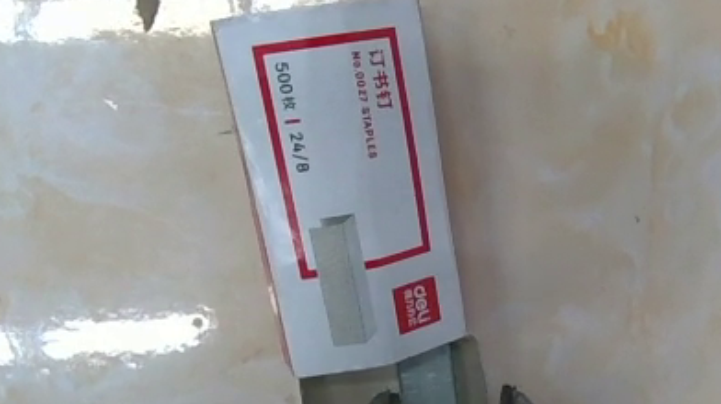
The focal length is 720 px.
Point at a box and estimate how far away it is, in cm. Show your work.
Location: (328, 79)
Edges: (314, 5), (368, 367)
Size in pixels = sqrt((368 - 314)**2 + (367 - 5)**2) = 366 px
Actual size ~ 6.9 cm
Depth = focal length * actual size / size in pixels = 720 * 6.9 / 366 = 13.6 cm
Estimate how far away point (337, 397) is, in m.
0.164
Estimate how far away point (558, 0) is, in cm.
15.0
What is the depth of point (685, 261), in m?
0.172
